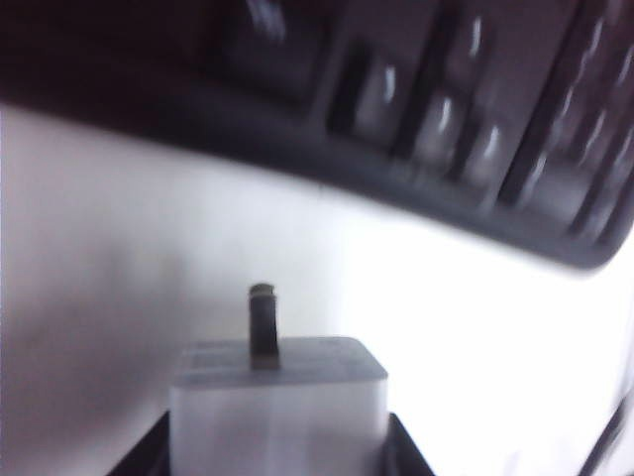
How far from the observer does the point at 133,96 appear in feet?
0.276

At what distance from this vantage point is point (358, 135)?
0.106 m

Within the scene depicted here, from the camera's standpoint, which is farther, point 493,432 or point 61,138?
point 493,432

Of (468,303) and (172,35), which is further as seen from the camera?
(468,303)

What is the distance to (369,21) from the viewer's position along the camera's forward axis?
97 mm

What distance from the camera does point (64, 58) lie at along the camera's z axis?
7.8 centimetres

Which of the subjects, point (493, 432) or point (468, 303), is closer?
point (468, 303)

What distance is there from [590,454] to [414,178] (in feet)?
0.767

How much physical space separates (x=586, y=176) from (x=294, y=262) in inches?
4.26

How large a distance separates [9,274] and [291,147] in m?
0.065

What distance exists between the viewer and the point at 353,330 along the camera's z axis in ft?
0.481

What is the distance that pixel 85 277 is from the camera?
10.2 centimetres

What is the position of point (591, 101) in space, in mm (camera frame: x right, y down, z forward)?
(86, -45, 146)

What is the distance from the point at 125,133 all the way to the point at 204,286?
4.2 cm

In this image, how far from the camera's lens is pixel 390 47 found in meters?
0.102

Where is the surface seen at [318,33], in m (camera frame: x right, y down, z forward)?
(-0.001, -0.042, 0.092)

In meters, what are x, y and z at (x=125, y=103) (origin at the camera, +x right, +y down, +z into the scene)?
(-0.037, -0.025, 0.084)

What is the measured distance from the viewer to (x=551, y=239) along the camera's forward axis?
0.526 ft

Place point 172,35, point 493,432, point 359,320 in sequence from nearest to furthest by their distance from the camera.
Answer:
point 172,35
point 359,320
point 493,432

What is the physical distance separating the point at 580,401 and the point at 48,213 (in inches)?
10.04

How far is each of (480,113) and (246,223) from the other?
70 mm

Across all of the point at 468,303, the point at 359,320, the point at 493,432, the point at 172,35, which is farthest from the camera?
the point at 493,432

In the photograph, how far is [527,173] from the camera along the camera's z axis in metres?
0.141
